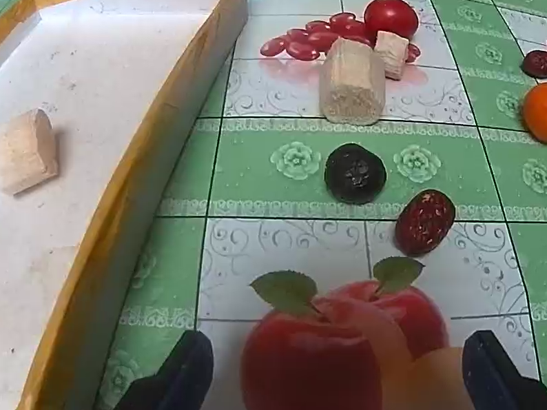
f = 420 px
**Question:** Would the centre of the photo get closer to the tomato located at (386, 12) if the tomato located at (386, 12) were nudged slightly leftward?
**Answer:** yes

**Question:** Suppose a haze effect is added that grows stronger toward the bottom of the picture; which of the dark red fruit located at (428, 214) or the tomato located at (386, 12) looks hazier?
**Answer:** the dark red fruit

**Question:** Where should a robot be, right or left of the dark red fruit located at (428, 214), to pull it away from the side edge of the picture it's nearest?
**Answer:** left

